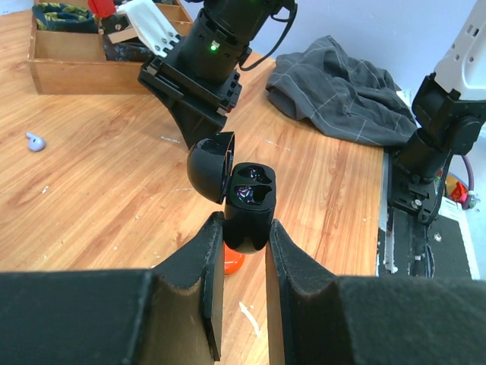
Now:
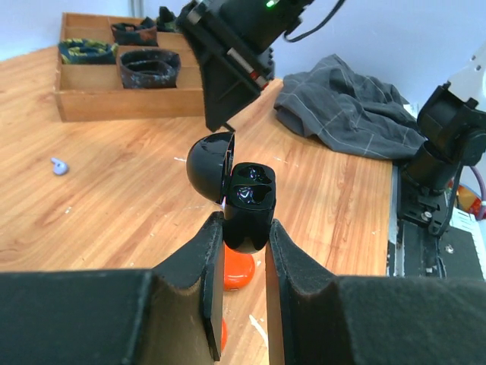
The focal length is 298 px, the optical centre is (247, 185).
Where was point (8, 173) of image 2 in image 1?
out of view
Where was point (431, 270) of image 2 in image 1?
[420, 258]
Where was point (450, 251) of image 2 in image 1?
[438, 239]
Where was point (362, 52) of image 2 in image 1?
[357, 34]
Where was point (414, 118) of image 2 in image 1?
[407, 105]
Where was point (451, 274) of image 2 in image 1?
[439, 263]
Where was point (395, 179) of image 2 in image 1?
[386, 166]
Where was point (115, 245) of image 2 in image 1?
[97, 228]
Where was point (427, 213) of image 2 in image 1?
[417, 201]
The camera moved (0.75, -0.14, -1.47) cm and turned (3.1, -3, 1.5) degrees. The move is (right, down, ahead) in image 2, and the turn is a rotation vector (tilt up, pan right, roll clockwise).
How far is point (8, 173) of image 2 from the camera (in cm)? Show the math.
In image 1: out of view, so can't triangulate
Estimated depth: about 34.7 cm
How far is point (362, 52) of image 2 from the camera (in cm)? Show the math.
In image 1: (357, 34)
Lens distortion: small
Corrected for the turn = (357, 34) rotated by (-3.1, 3, -1.5) degrees = (368, 48)
Shift in x = 368 - 362 = 6 px, too small to triangulate
Estimated depth: about 66.9 cm
